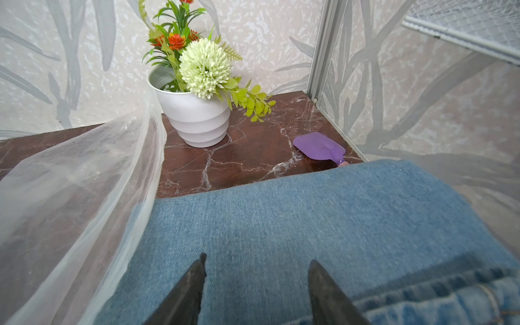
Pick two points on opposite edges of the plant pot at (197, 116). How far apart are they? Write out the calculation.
Real size ≈ 12.9 cm
Edge pixels: (155, 91), (225, 134)
Size in the image = √((225 - 155)² + (134 - 91)²) = 82 px
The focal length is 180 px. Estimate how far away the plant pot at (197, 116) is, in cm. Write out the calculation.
Depth = focal length · real size / size in the image = 180 · 12.9 / 82 = 28.3 cm
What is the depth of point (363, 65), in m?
0.358
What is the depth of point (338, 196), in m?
0.147
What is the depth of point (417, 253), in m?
0.106
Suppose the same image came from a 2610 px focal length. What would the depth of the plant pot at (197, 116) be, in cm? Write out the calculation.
Depth = focal length · real size / size in the image = 2610 · 12.9 / 82 = 410.6 cm
